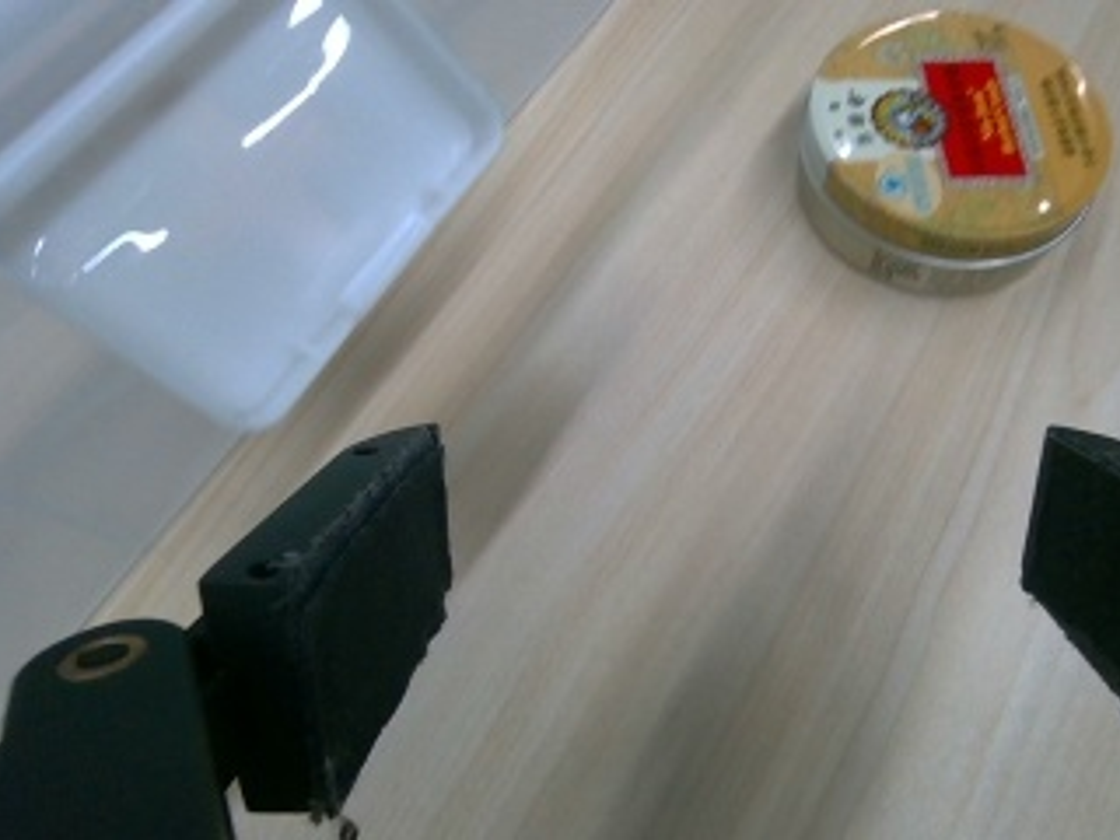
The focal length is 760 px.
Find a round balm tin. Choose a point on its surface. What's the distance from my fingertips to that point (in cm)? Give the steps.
Where the fingertips would meet: at (737, 470), depth ~ 11.4 cm
Round balm tin: at (957, 124), depth ~ 17.3 cm
Ahead = object depth - fingertip depth = 17.3 - 11.4 = 5.9 cm
Right of the fingertips ~ 5.6 cm
Down from the fingertips ~ -7.5 cm
Straight-line distance = sqrt(ahead**2 + right**2 + down**2) = sqrt(5.9**2 + 5.6**2 + (-7.5)**2) = 11.1 cm
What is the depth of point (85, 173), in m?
0.096
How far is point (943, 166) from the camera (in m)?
0.169
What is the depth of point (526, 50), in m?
0.215
